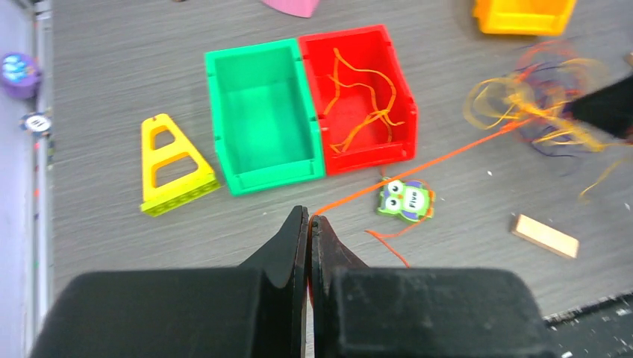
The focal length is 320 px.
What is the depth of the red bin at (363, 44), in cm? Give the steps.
True size ≈ 18.3 cm
Edge pixels: (348, 30), (377, 165)
Apparent size = √((377 - 348)² + (165 - 30)²) = 138 px
Distance = focal length · true size / apparent size = 320 · 18.3 / 138 = 42.4 cm
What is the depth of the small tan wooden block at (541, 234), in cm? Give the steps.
True size ≈ 7.9 cm
Edge pixels: (516, 223), (577, 251)
Apparent size = √((577 - 516)² + (251 - 223)²) = 67 px
Distance = focal length · true size / apparent size = 320 · 7.9 / 67 = 37.7 cm
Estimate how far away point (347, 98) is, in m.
0.48
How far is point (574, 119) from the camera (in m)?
0.39
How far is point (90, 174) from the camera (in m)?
0.44
